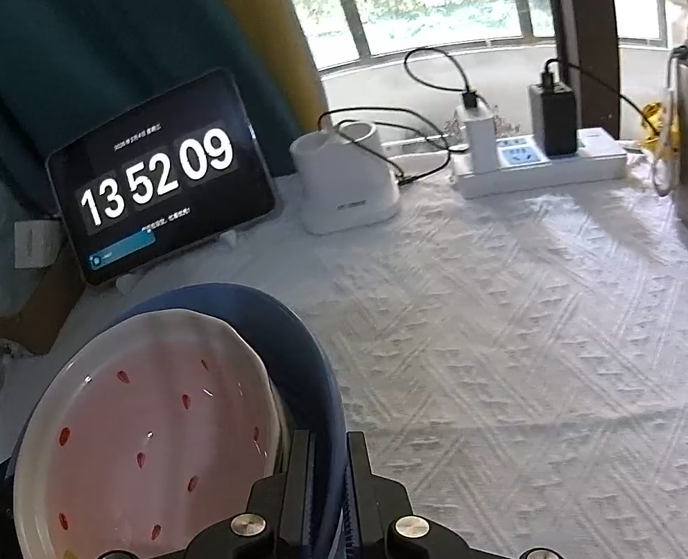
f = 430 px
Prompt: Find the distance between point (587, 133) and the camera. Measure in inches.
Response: The camera sees point (587, 133) at a depth of 15.7 in.

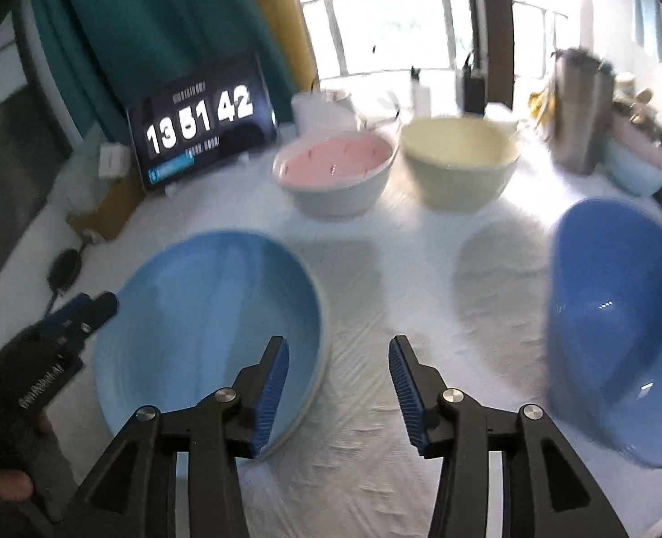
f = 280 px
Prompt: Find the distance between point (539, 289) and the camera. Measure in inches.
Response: The camera sees point (539, 289) at a depth of 7.0 in.

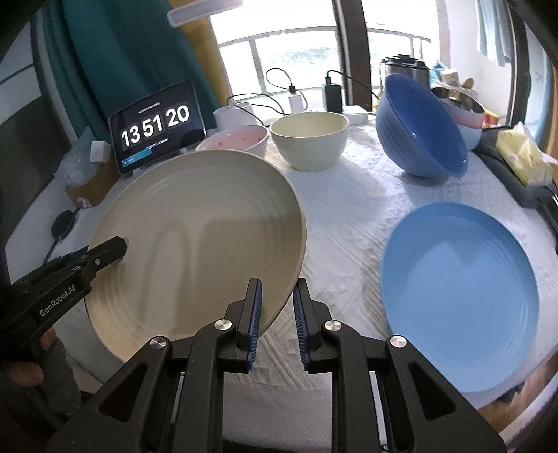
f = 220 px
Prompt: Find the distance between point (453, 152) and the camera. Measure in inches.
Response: The camera sees point (453, 152) at a depth of 8.2 in.

